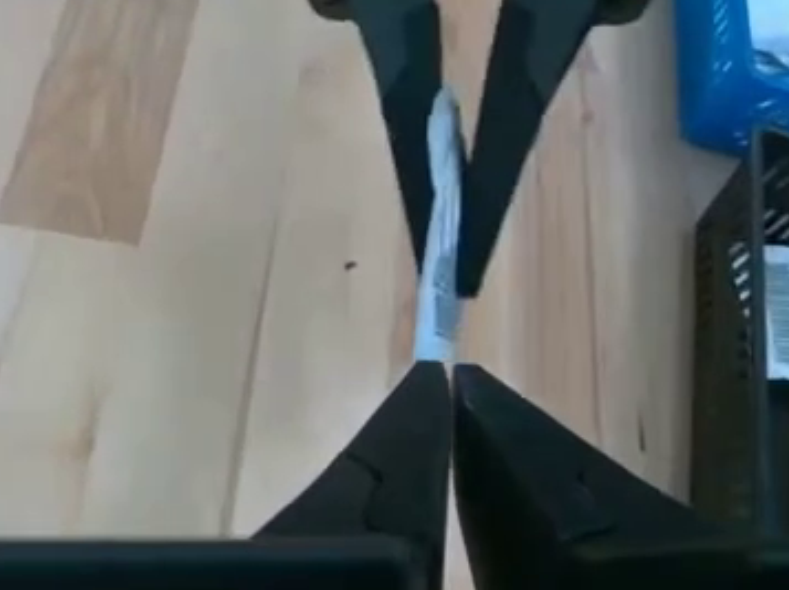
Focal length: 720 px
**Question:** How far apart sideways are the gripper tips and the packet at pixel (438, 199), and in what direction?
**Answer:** Roughly 0.001 metres to the left for the packet at pixel (438, 199).

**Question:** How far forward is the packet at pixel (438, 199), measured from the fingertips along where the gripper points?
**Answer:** Roughly 0.027 metres ahead of the tips.

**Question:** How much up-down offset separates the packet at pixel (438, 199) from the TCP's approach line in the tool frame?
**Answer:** Moving 0.023 metres up aligns it.

